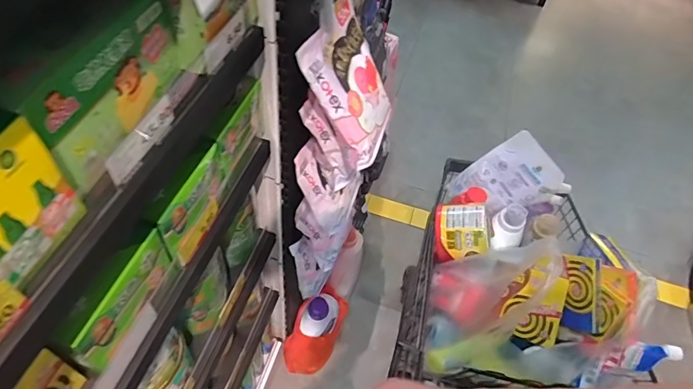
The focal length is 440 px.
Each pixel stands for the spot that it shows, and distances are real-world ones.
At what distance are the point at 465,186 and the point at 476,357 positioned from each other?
0.51 metres

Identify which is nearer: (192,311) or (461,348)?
(192,311)

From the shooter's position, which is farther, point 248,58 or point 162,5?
point 248,58

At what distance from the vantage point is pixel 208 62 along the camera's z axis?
1.521ft

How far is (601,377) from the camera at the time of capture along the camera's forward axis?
82.3 centimetres

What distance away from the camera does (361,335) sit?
63.52 inches

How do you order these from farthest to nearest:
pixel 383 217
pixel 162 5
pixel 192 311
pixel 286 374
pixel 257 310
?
pixel 383 217, pixel 286 374, pixel 257 310, pixel 192 311, pixel 162 5

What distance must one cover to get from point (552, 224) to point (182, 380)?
34.16 inches

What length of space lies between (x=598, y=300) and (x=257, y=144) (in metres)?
0.67

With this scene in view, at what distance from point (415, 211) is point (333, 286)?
0.67 m

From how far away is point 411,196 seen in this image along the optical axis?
2.03m

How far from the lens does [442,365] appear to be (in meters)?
0.81

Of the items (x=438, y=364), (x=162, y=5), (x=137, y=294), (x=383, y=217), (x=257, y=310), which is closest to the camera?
(x=162, y=5)

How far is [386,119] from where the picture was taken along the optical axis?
0.77m

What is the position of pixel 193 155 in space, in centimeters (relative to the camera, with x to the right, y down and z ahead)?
(-18.3, -4.7, 52.2)

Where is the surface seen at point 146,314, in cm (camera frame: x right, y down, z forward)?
(-22.3, 13.4, 48.9)

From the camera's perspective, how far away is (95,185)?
1.191 feet

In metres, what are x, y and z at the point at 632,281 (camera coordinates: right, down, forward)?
(0.515, 0.156, 0.818)

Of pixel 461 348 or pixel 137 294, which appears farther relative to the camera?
pixel 461 348

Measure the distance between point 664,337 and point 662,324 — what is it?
51 millimetres

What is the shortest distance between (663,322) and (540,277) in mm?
1435

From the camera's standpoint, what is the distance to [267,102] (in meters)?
0.67

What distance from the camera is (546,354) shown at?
804 millimetres
